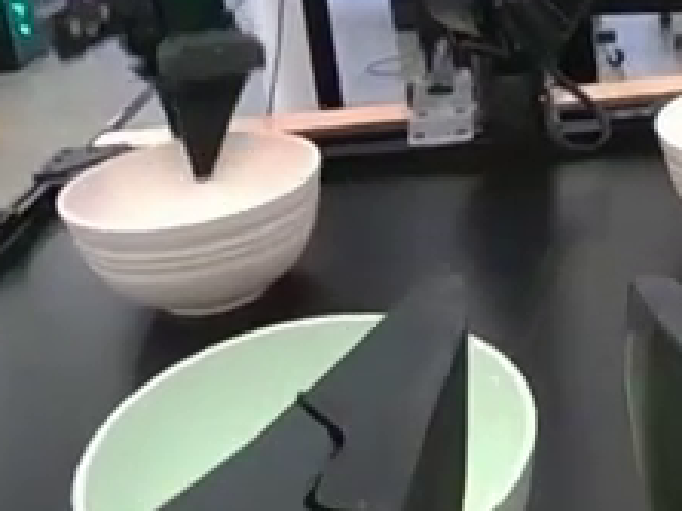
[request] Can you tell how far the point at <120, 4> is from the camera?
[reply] 58.4 cm
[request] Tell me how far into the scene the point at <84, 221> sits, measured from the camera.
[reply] 53.2 cm
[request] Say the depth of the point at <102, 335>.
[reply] 58.6 cm
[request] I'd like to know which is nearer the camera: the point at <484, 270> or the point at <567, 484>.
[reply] the point at <567, 484>
